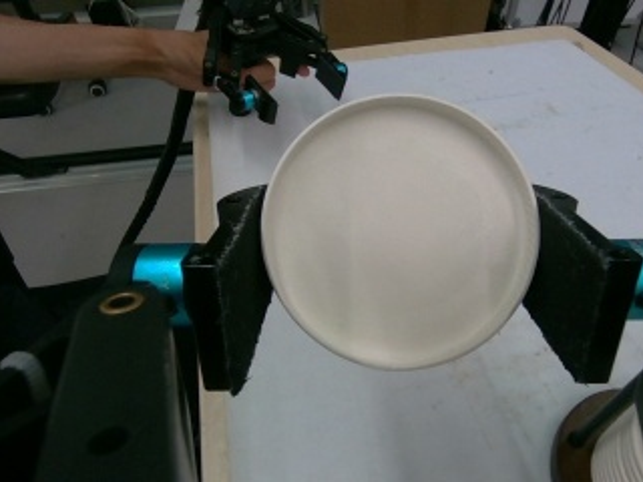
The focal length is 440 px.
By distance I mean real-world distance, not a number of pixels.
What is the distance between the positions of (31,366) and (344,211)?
6.3 centimetres

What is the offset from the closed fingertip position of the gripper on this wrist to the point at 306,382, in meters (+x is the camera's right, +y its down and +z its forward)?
(-0.027, 0.082, 0.163)

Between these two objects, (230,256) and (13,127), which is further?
(13,127)

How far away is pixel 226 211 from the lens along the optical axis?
0.099m

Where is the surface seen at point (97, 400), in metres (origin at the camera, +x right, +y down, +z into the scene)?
(-0.027, 0.019, 0.055)

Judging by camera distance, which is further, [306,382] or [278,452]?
[306,382]

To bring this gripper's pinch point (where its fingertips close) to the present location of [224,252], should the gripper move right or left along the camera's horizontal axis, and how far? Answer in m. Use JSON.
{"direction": "left", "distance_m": 0.036}

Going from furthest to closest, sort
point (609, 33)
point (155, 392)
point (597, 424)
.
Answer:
point (609, 33) → point (597, 424) → point (155, 392)

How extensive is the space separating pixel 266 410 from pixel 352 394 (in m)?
0.052

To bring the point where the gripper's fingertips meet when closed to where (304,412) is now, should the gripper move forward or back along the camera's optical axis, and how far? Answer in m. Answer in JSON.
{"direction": "forward", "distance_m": 0.150}

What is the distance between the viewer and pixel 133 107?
5.981 feet

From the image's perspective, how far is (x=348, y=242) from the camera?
9.8 centimetres

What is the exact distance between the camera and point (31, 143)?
5.488ft

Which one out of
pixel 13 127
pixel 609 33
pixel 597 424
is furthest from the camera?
pixel 13 127

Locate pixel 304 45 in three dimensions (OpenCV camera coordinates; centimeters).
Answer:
(-1.5, -18.6, 41.7)

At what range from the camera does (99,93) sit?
191.2cm

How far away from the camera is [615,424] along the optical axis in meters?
0.200

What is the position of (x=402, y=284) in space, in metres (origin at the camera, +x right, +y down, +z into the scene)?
(0.018, 0.010, 0.096)

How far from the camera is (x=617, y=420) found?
0.198 metres

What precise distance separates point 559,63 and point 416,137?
58.2 centimetres

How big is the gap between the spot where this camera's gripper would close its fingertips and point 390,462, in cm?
17.2

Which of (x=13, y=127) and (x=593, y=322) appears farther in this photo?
(x=13, y=127)

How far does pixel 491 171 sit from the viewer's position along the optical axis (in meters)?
0.095

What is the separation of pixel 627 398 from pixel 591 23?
1.456 metres

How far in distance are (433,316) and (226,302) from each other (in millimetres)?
44

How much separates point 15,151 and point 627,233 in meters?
1.897

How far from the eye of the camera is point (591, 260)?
0.075 metres
